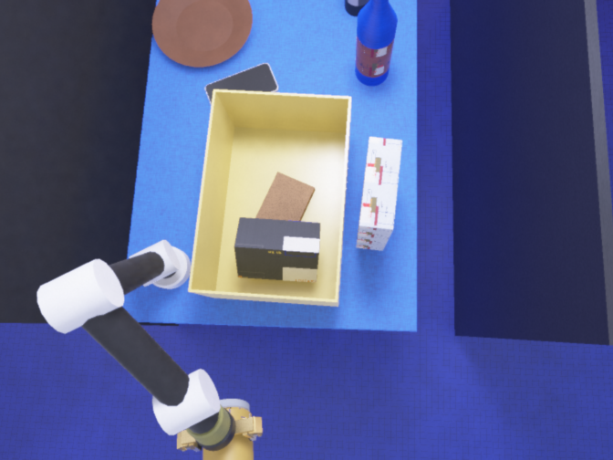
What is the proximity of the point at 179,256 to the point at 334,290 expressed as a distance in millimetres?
324

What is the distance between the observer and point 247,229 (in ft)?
3.061

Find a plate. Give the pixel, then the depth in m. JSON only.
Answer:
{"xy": [202, 29], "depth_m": 1.159}

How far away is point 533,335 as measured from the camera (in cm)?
104.2

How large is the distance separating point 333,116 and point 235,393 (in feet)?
3.918

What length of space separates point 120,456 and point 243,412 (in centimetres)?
118.0

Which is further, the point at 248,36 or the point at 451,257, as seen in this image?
the point at 451,257

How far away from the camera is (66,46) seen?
3.593ft

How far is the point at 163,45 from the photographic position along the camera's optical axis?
44.93 inches

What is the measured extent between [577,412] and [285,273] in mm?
1365

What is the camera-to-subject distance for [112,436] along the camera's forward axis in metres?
1.816

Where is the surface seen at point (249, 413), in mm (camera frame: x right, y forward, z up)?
(-101, 890, -327)

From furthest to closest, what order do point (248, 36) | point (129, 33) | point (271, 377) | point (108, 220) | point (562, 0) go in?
point (271, 377), point (129, 33), point (108, 220), point (248, 36), point (562, 0)

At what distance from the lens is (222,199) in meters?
1.042

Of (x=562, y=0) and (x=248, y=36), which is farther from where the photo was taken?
(x=248, y=36)

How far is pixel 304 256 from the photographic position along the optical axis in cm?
91.9

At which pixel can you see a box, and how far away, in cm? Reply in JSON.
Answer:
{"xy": [277, 249], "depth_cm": 90.7}

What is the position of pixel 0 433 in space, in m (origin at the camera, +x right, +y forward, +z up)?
(-1.105, 1.848, -0.737)

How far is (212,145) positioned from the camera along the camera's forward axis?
0.945 metres
